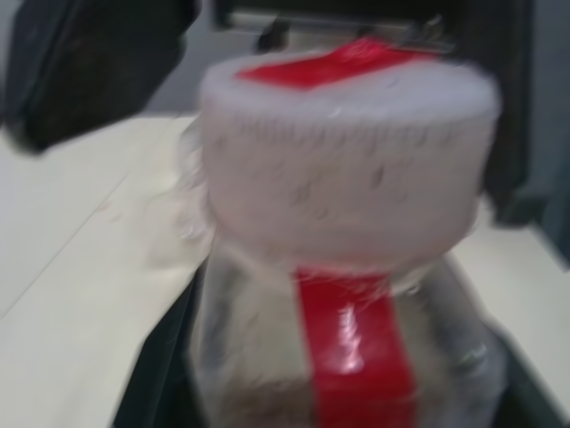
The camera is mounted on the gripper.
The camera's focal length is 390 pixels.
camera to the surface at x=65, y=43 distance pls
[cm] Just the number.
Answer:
6.0
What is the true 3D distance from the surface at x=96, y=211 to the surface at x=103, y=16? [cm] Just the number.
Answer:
33.7
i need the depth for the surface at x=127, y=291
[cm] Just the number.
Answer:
27.3
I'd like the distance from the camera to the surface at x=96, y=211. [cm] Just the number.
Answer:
36.4
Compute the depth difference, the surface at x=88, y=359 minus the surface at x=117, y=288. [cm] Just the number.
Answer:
-5.0
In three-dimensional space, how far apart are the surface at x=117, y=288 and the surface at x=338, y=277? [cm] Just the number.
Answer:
25.7
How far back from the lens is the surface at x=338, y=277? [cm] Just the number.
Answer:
5.9
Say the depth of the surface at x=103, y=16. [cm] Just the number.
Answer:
6.4
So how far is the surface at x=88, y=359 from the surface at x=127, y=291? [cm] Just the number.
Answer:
5.7
